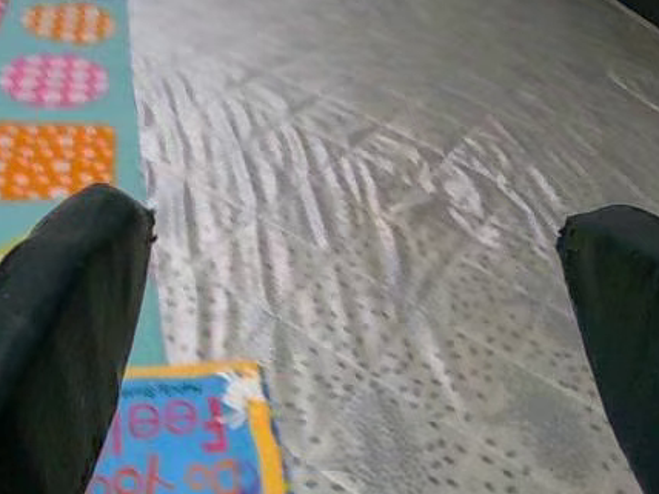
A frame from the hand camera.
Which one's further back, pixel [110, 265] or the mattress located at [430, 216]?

The mattress located at [430, 216].

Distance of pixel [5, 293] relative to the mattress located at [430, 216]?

67.4 centimetres.

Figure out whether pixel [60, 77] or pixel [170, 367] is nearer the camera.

Pixel [170, 367].

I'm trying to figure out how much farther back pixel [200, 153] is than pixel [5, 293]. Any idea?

64.5 centimetres.

